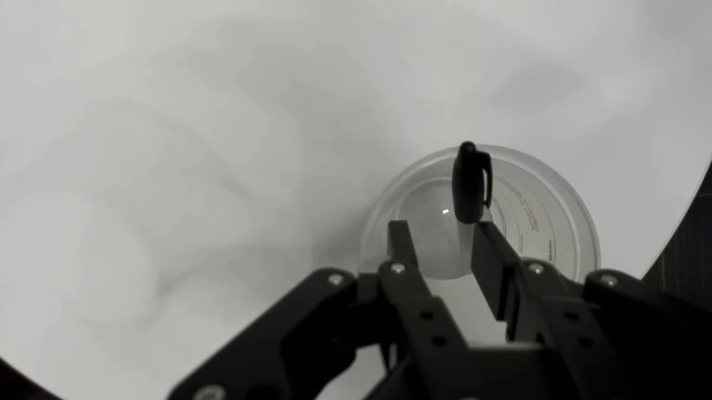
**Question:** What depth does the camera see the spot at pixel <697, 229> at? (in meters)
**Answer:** 0.976 m.

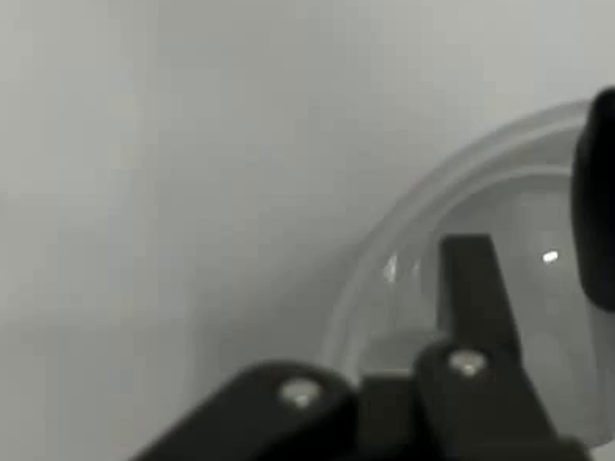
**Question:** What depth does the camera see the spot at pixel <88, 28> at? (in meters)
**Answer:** 0.262 m.

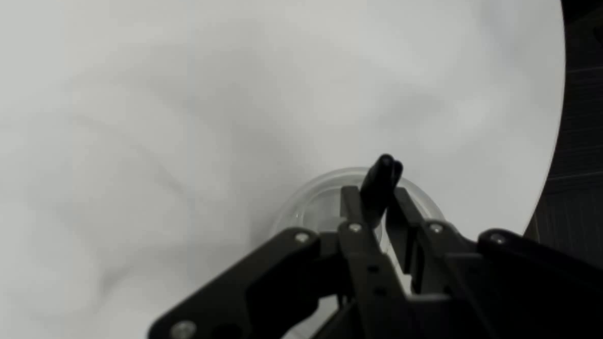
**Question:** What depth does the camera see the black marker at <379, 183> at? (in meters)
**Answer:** 0.156 m.

